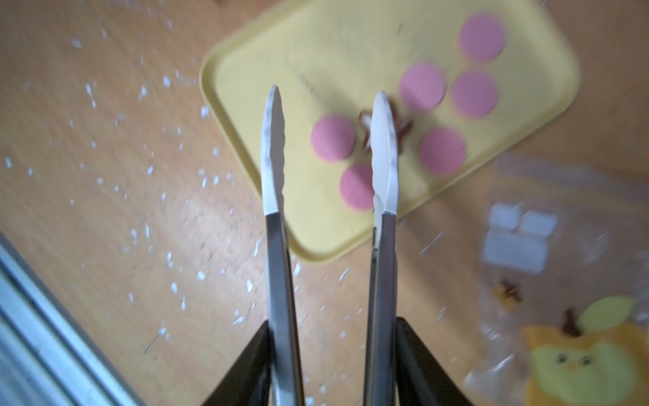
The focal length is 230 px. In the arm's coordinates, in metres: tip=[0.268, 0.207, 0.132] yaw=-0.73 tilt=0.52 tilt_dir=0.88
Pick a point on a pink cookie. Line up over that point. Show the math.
Pink cookie: pixel (334, 131)
Where the gripper would land: (332, 265)
Error right in the picture ~ 0.002 m
Error up in the picture ~ 0.120 m
Picture right, in the arm's axes = (cos(yaw), sin(yaw)) = (cos(-0.73), sin(-0.73)) = (0.745, -0.667)
Picture up, in the arm's axes = (-sin(yaw), cos(yaw)) = (0.667, 0.745)
Move = error right * picture right + error up * picture up = 0.002 * (0.745, -0.667) + 0.120 * (0.667, 0.745) = (0.082, 0.088) m
New position = tip + move = (0.268, 0.207) + (0.082, 0.088) = (0.350, 0.295) m
Length of the move = sqrt(0.082**2 + 0.088**2) = 0.120 m
Lined up to begin with (within 0.02 m)? 0.120 >= 0.02, so no
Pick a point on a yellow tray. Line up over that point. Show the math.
Yellow tray: pixel (334, 49)
Where the gripper would land: (332, 265)
Error right in the picture ~ 0.001 m
Error up in the picture ~ 0.195 m
Picture right, in the arm's axes = (cos(yaw), sin(yaw)) = (cos(-0.73), sin(-0.73)) = (0.745, -0.667)
Picture up, in the arm's axes = (-sin(yaw), cos(yaw)) = (0.667, 0.745)
Move = error right * picture right + error up * picture up = 0.001 * (0.745, -0.667) + 0.195 * (0.667, 0.745) = (0.131, 0.145) m
New position = tip + move = (0.268, 0.207) + (0.131, 0.145) = (0.399, 0.352) m
Length of the move = sqrt(0.131**2 + 0.145**2) = 0.195 m
Lined up to begin with (within 0.02 m)? 0.195 >= 0.02, so no
